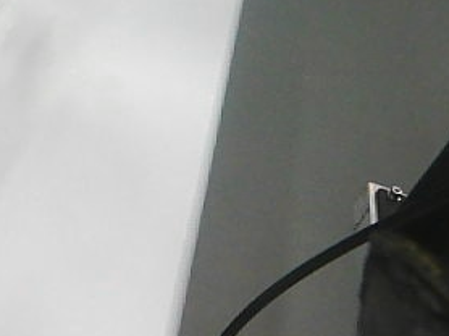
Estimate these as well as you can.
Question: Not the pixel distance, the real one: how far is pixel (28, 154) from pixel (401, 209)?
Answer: About 21.4 cm

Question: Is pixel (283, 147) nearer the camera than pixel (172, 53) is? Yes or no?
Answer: No

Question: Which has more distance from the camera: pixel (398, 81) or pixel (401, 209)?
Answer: Pixel (398, 81)

